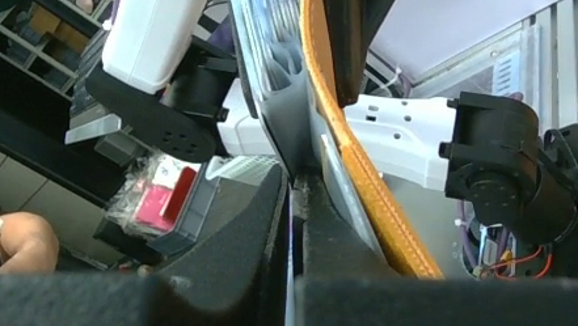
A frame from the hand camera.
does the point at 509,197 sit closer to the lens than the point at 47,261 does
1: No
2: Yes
2
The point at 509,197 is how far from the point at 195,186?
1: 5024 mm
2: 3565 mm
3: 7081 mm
2
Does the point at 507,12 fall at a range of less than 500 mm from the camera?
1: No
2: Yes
1
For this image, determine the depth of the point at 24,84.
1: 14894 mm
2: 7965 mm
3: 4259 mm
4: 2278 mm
3
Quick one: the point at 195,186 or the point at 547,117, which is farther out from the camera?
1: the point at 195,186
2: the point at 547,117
1
